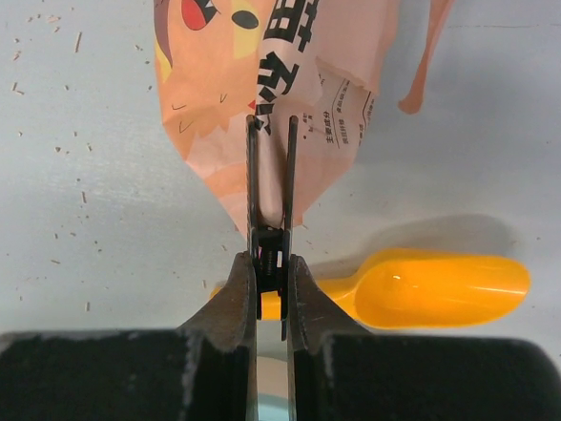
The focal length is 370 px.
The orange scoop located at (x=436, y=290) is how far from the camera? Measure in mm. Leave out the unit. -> 282
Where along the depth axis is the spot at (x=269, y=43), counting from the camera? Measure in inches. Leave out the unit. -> 4.9
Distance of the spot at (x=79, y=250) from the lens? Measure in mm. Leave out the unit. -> 299
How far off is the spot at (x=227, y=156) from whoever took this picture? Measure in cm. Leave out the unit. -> 18.0
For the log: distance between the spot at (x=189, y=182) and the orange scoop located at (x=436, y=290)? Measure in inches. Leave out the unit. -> 8.1
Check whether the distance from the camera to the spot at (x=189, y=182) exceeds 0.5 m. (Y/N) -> N
